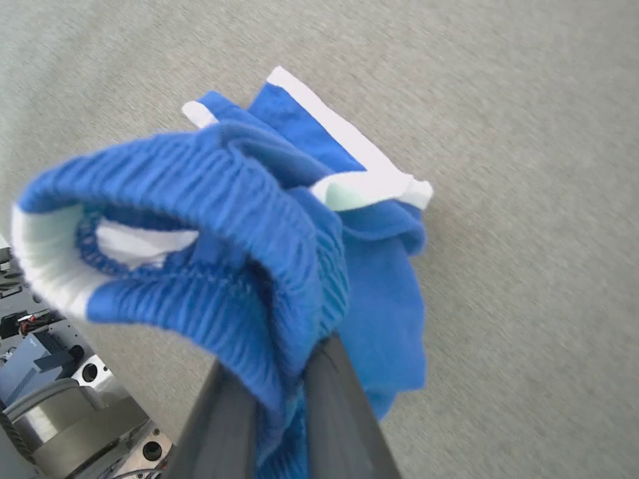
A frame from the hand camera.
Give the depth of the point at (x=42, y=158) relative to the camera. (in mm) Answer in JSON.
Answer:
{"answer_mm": 249}
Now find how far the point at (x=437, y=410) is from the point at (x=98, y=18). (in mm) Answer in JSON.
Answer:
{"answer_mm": 393}
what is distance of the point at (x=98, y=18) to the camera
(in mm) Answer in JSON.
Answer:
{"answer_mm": 255}
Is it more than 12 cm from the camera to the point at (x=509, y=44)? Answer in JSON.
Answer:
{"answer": true}
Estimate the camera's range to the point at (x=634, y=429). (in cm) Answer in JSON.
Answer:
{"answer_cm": 19.5}
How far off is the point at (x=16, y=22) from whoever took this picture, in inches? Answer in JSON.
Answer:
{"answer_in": 10.5}
